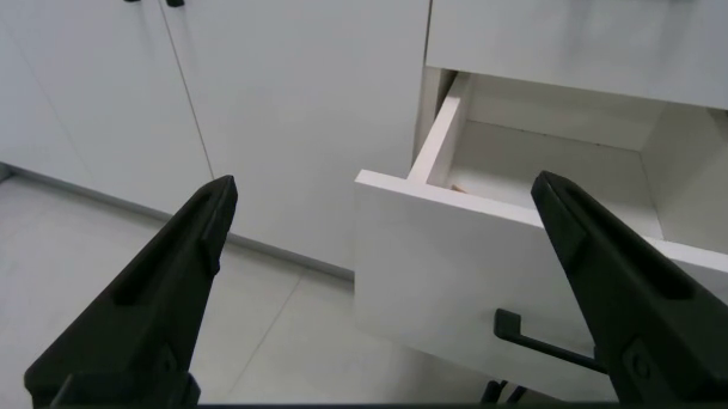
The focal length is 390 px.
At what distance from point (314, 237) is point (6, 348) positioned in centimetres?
63.7

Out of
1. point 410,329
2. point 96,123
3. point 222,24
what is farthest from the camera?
point 96,123

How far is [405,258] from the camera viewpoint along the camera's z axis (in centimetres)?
32.2

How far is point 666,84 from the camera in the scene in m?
0.398

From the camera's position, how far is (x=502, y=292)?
1.014ft

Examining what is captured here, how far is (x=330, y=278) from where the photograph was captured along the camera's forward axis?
32.44 inches

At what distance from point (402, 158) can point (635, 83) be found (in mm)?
275

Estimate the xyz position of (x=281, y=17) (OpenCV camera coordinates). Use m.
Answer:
(-0.102, -0.231, 0.483)

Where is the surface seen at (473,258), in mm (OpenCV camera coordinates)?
(83, 41, 296)

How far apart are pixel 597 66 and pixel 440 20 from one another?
170 mm

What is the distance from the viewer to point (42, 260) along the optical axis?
2.820 feet

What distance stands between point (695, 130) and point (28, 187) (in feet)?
4.482

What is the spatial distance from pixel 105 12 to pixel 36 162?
1.689 ft

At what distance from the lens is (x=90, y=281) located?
824mm

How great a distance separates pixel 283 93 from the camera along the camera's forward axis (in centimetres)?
54.7

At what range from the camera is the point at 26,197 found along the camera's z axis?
972 mm

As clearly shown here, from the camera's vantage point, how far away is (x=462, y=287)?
0.322 m

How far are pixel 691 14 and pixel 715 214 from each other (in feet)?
0.700

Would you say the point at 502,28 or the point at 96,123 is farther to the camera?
the point at 96,123

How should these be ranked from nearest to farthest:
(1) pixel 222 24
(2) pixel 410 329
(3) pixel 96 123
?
(2) pixel 410 329, (1) pixel 222 24, (3) pixel 96 123

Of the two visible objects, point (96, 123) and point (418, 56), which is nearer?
point (418, 56)

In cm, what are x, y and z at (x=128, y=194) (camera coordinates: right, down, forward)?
(-50.2, -2.1, 82.3)

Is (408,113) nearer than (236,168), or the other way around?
(408,113)
